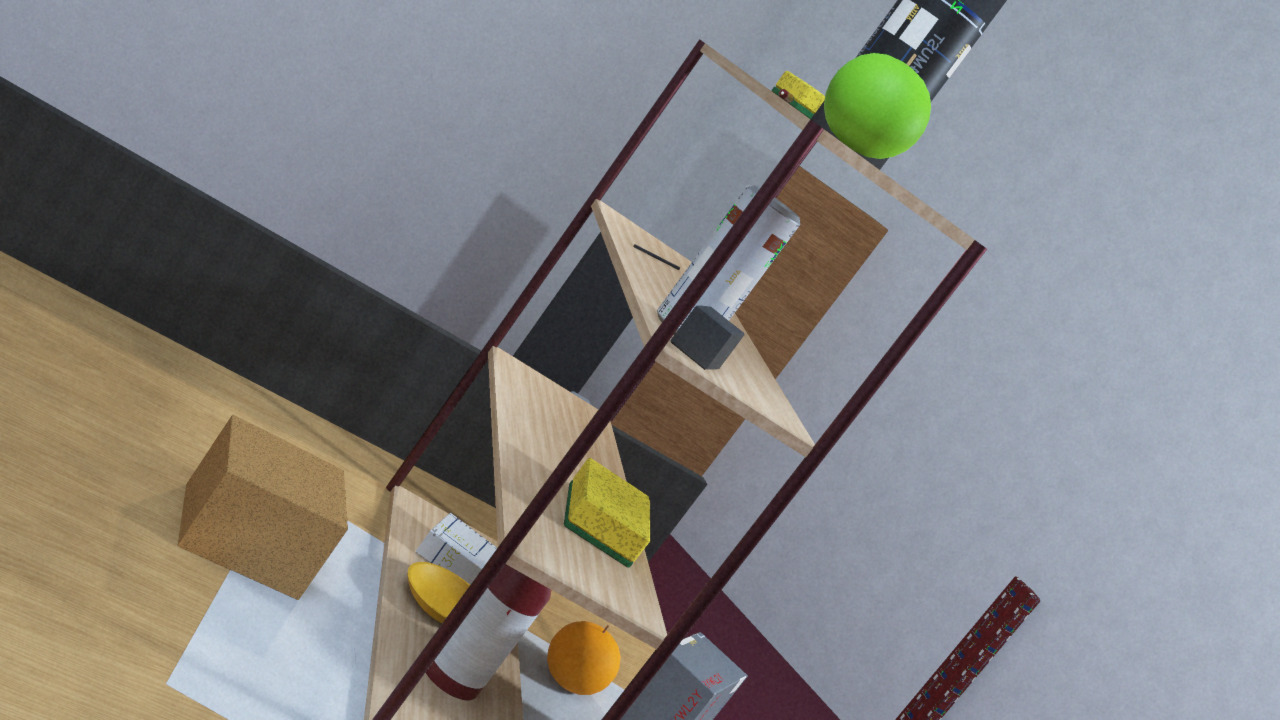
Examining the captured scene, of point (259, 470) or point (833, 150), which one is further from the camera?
point (259, 470)

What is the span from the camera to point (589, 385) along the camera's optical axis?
5.079 meters

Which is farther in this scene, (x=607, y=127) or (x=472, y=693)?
(x=607, y=127)

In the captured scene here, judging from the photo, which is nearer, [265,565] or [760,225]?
[760,225]

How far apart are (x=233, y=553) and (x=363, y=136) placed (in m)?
3.113

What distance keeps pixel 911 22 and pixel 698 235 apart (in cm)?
377.1

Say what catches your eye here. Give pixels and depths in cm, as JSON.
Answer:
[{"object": "box", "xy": [264, 508], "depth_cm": 122.1}, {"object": "bottle", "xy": [488, 634], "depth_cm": 125.4}]

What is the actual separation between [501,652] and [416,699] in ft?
0.288

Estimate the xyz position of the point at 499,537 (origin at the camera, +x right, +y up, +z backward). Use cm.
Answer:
(-11.3, -14.3, -111.9)

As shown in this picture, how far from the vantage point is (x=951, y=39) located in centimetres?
116.9

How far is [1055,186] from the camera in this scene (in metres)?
4.200

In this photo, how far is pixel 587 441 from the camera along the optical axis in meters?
1.057

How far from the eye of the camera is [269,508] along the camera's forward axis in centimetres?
122.2

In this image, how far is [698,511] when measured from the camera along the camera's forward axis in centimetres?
468.9

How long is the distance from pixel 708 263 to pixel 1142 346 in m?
3.228

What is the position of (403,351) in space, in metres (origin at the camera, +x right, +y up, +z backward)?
(-0.279, 0.010, -1.643)

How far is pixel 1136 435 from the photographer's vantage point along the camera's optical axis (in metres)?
3.901

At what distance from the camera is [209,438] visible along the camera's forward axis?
1.429m
